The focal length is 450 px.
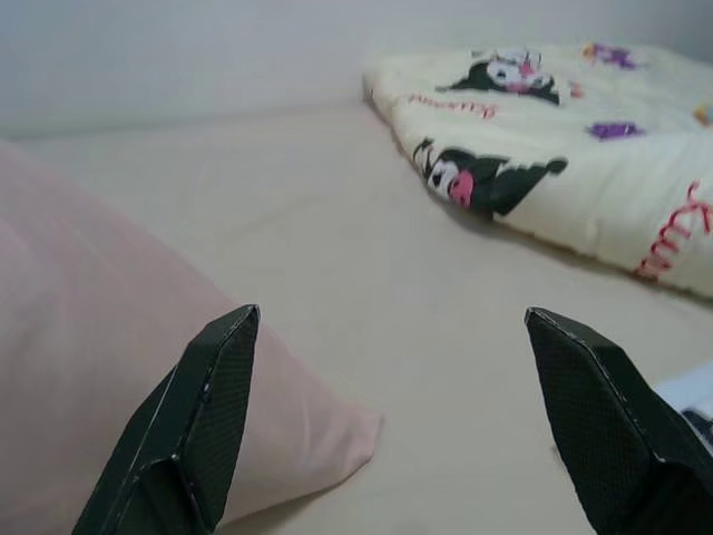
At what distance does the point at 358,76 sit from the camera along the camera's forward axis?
919 mm

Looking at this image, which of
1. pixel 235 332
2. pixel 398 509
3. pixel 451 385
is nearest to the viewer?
pixel 235 332

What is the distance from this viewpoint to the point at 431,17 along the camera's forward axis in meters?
0.883

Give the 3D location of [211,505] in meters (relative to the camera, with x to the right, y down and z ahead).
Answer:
(-0.024, 0.042, 0.077)

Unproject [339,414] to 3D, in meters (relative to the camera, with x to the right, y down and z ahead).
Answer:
(-0.009, 0.099, 0.293)

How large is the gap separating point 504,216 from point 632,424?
429 mm

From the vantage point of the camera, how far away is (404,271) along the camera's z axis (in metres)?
0.448

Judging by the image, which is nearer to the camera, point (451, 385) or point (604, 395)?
point (604, 395)

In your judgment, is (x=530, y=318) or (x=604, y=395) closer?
(x=604, y=395)

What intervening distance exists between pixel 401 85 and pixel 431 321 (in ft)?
1.881

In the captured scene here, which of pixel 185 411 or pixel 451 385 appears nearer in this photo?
pixel 185 411

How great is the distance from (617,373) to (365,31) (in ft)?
3.027

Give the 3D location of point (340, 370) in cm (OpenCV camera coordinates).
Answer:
(-1.0, 8.4, 34.7)

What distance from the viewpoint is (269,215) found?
55.8cm

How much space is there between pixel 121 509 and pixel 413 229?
0.468 m

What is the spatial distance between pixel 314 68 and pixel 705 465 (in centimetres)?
93.6

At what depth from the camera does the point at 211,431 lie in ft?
0.257

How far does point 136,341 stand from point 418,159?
51.7 centimetres

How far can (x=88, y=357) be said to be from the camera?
143 mm

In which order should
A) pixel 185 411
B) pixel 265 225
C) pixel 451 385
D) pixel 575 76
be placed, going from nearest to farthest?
pixel 185 411
pixel 451 385
pixel 265 225
pixel 575 76

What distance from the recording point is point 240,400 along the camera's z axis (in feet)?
0.310

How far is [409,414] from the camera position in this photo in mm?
311

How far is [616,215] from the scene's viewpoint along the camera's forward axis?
411 mm
